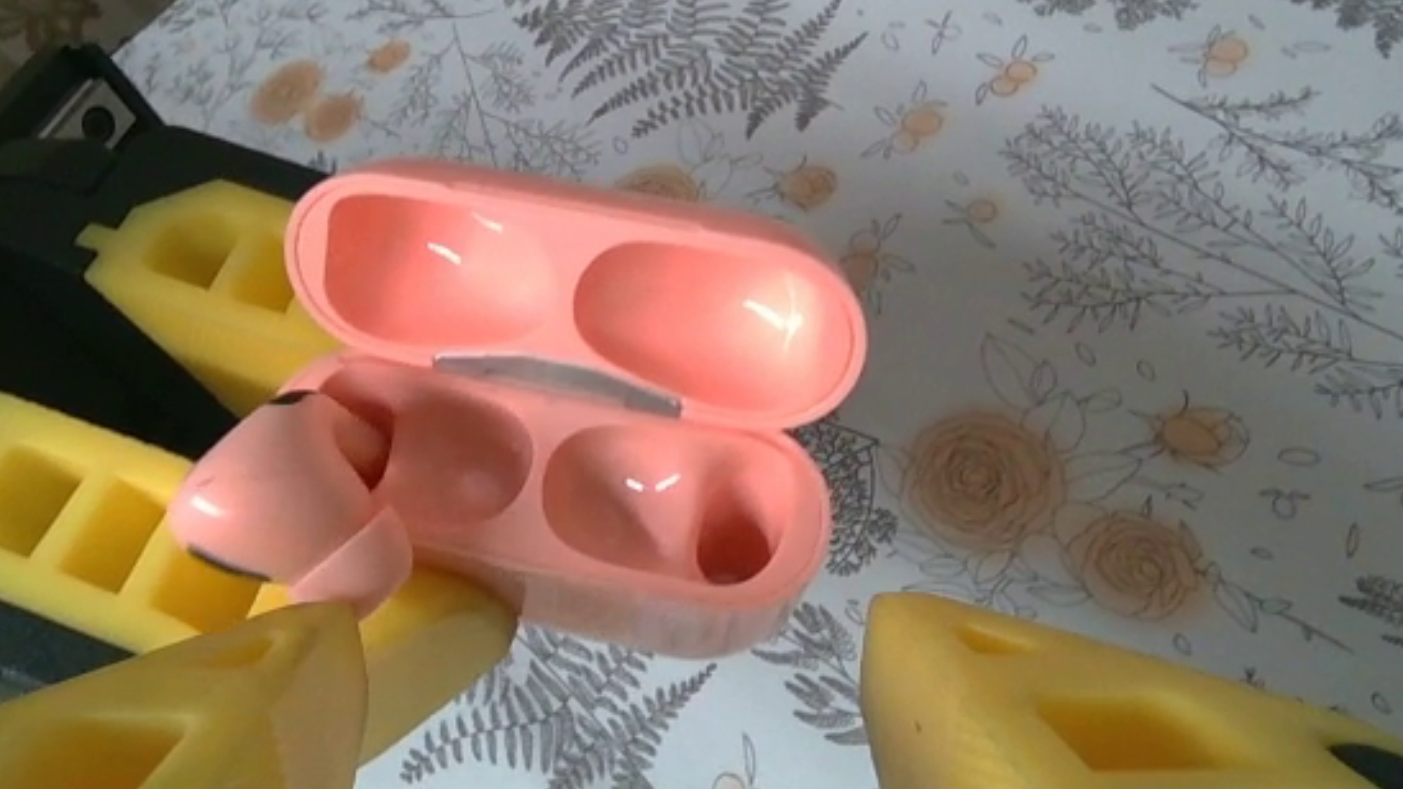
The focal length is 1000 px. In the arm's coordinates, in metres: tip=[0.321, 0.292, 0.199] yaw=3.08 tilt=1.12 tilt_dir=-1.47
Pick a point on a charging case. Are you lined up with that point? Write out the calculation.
Charging case: at (656, 511)
Where the gripper would land, going straight down: (647, 672)
Gap right in the image ≈ 0.003 m
Gap up in the image ≈ 0.015 m
Image right, in the arm's axes = (cos(yaw), sin(yaw)) = (cos(3.08), sin(3.08)) = (-0.998, 0.062)
Image up, in the arm's axes = (-sin(yaw), cos(yaw)) = (-0.062, -0.998)
Move = gap right * image right + gap up * image up = 0.003 * (-0.998, 0.062) + 0.015 * (-0.062, -0.998) = (-0.004, -0.015) m
Target = tip + move = (0.321, 0.292) + (-0.004, -0.015) = (0.317, 0.277) m
Length of the move = sqrt((-0.004)^2 + (-0.015)^2) = 0.016 m
Lined up (within 0.02 m)? 0.016 < 0.02, so yes
